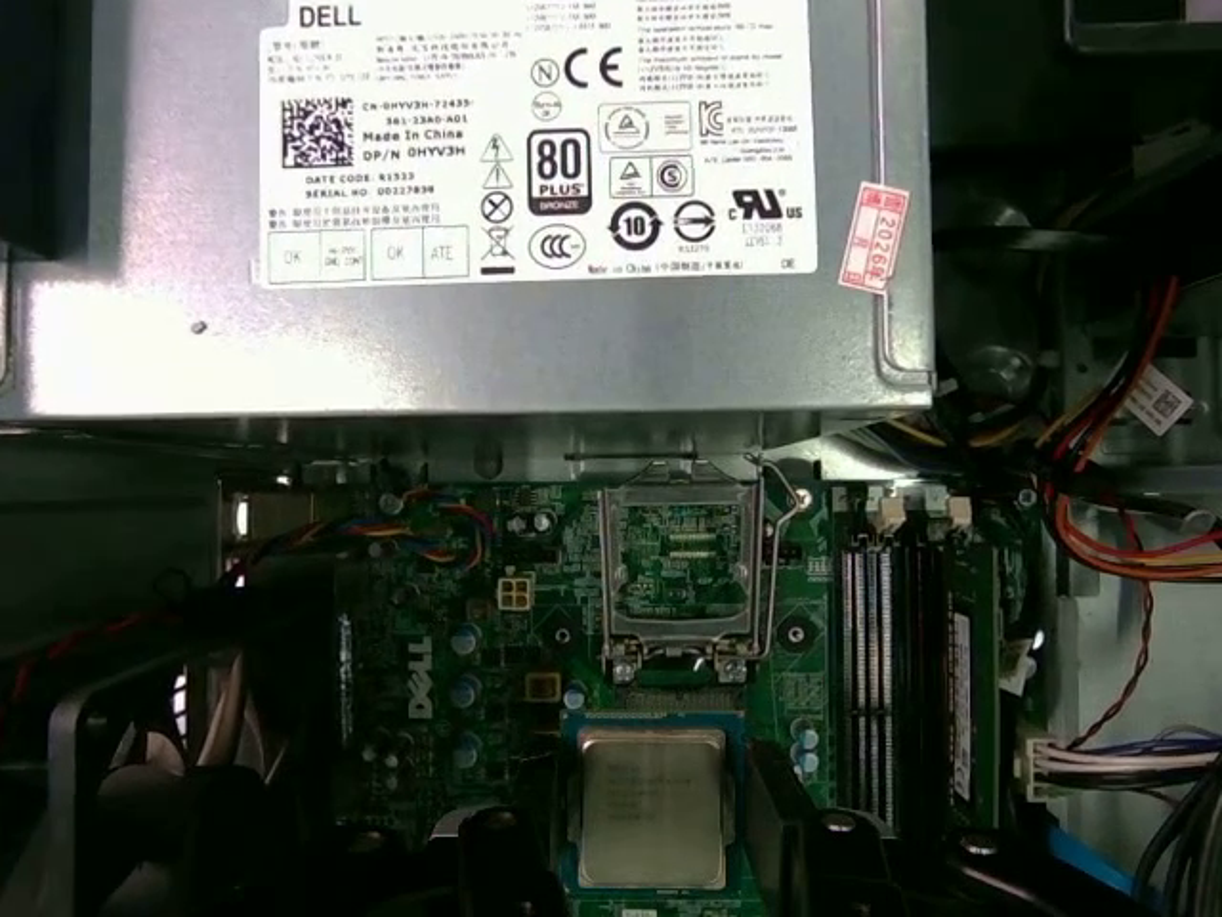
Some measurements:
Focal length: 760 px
The physical width of the open socket comes out to 4.9 cm.
The real-world distance between the green motherboard located at (x=449, y=652) and the cpu located at (x=653, y=809) is approximately 11.2 cm.
Of the open socket and the cpu, nearest the camera position is the cpu.
The distance between the lens and the white label is 10.5 cm.
